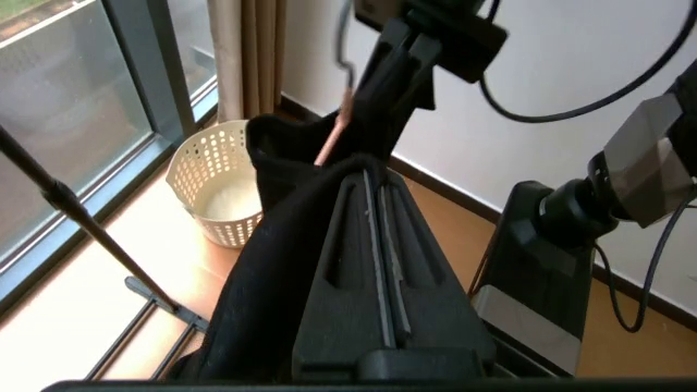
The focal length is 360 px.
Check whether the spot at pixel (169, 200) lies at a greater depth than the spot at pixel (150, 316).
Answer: Yes.
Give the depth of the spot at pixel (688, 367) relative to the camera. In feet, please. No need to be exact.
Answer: 4
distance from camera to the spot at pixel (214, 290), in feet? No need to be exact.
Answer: 4
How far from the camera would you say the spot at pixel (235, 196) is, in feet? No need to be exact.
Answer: 5
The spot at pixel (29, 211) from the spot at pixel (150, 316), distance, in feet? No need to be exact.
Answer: 2
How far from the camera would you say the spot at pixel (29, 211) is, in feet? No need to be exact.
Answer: 4
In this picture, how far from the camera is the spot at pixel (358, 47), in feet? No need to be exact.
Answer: 4
